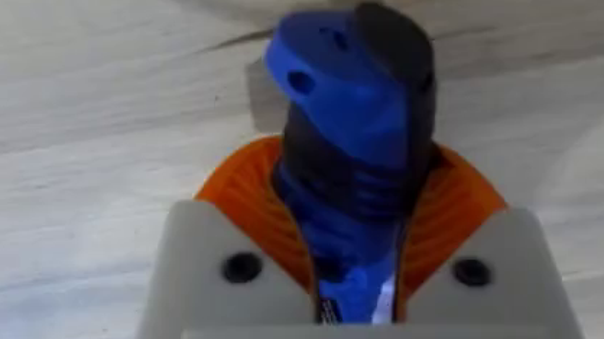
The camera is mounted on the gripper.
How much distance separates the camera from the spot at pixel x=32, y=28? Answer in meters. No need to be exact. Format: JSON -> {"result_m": 0.19}
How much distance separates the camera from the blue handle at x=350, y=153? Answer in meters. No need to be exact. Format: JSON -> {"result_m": 0.15}
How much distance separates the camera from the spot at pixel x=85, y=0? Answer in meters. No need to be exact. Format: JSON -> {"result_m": 0.18}
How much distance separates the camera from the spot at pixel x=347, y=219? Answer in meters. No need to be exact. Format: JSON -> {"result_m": 0.16}
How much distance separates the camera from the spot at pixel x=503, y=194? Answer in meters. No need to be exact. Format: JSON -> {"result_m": 0.24}
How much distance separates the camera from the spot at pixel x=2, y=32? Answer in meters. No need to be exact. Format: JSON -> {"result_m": 0.19}
